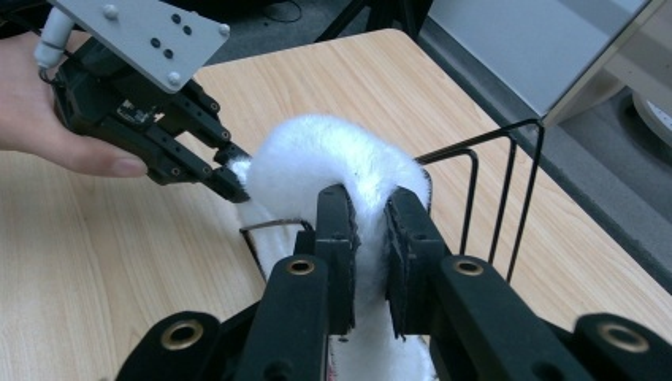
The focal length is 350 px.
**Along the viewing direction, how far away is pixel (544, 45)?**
Approx. 4 ft.

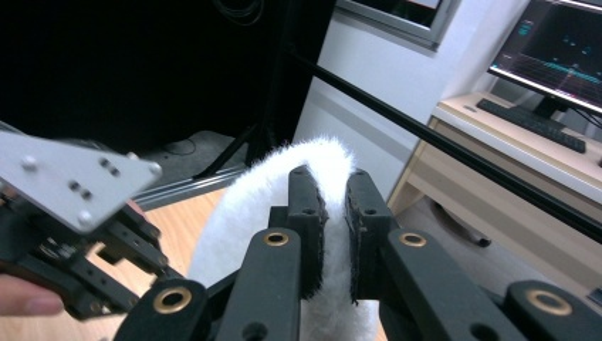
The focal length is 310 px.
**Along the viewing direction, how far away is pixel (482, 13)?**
Approx. 4 ft.

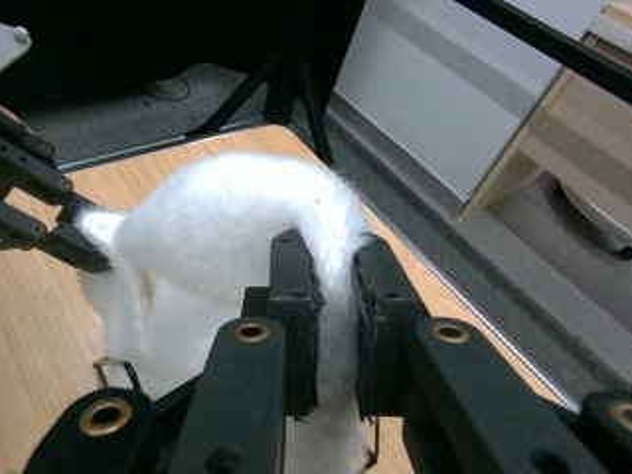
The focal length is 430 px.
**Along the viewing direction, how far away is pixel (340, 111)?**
Approx. 6 ft.

